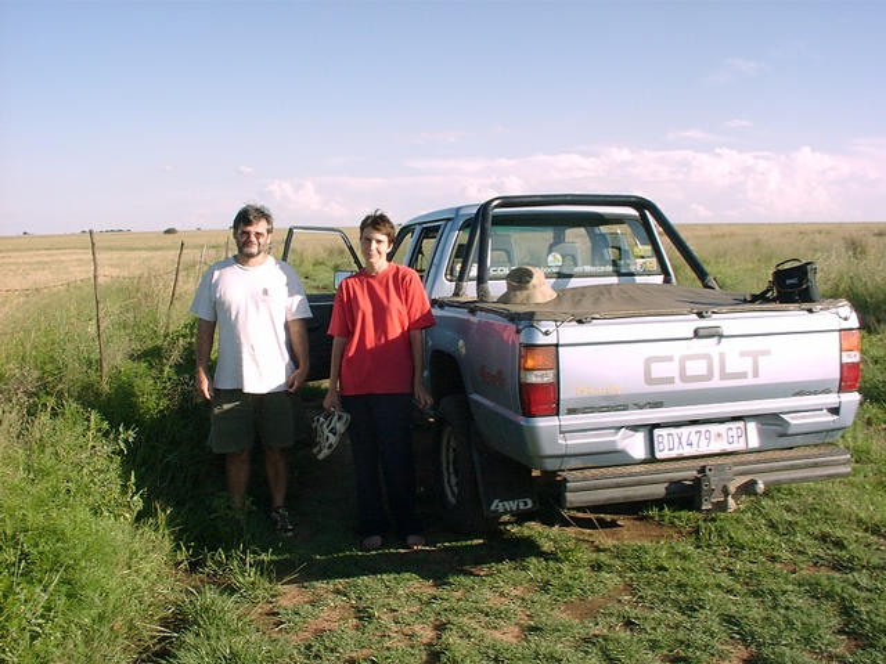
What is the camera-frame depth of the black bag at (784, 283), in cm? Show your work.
Edge pixels: (749, 299), (820, 299)
Actual size parallel to the image plane ≈ 39.7 cm
Size in pixels = 820 − 749 = 71 px
Focal length ≈ 770 px
Distance from the camera = focal length × actual size / size in pixels = 770 × 39.7 / 71 = 430.5 cm
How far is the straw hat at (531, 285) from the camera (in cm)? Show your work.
Edge pixels: (499, 297), (556, 297)
Actual size parallel to the image plane ≈ 32.2 cm
Size in pixels = 556 − 499 = 57 px
Distance from the camera = focal length × actual size / size in pixels = 770 × 32.2 / 57 = 435.0 cm
